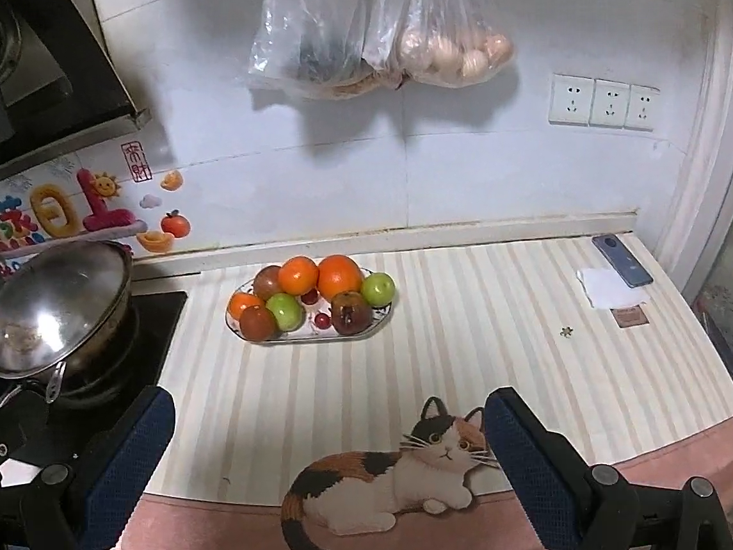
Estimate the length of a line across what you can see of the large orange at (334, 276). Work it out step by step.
Actual span ≈ 6.9 cm
Edges: (318, 282), (359, 268)
Span in pixels = √((359 - 318)² + (282 - 268)²) = 43 px
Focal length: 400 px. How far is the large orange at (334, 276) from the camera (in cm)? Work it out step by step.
Depth = focal length · actual span / span in pixels = 400 · 6.9 / 43 = 64.2 cm
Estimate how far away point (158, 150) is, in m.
0.620
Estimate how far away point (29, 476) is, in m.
0.453
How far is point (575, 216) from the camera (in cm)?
70.0
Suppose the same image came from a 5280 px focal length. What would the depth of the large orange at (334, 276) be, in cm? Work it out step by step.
Depth = focal length · actual span / span in pixels = 5280 · 6.9 / 43 = 847.3 cm
